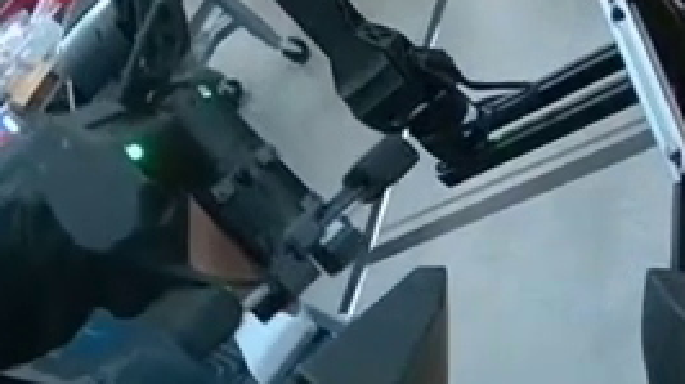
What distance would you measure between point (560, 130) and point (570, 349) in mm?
1104

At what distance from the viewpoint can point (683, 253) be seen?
0.541 metres

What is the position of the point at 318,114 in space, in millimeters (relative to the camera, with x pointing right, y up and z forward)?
(-92, 336, 3669)

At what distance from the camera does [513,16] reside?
9.278ft

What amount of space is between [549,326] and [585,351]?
144 millimetres

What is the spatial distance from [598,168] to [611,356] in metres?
0.559

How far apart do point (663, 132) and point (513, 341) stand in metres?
1.360

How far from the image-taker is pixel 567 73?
0.753 metres

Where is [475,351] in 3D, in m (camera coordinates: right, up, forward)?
(0.318, -0.378, 1.974)

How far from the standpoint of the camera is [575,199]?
2.024 m

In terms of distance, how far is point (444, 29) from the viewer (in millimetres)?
3246

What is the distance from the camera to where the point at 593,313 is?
5.723 feet

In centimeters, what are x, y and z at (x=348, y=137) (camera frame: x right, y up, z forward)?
(3.6, 21.3, 329.9)

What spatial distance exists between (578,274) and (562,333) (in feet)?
0.500

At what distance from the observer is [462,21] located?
3166mm

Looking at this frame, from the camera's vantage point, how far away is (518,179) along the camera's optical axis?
227.3 centimetres

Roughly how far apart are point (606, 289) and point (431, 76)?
1149 mm

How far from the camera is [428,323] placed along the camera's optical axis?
0.087 meters
